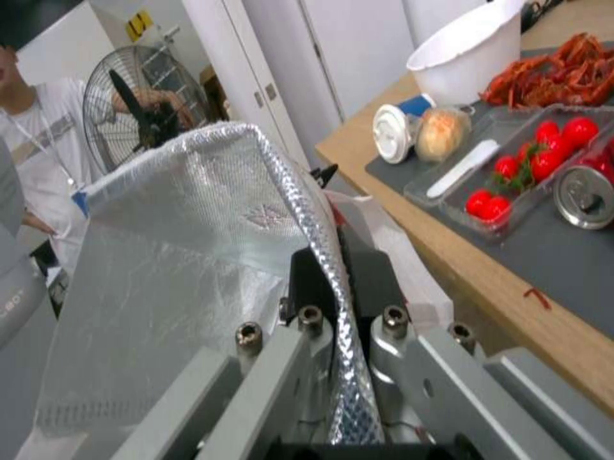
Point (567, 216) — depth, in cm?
Roughly 31.3 centimeters.
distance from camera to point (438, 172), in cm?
Looks like 50.7 centimeters.
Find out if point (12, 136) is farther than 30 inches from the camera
Yes
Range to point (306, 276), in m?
Somewhere near 0.115 meters.
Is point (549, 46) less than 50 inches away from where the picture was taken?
Yes
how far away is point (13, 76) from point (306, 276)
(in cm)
Close to 154.0 centimeters.
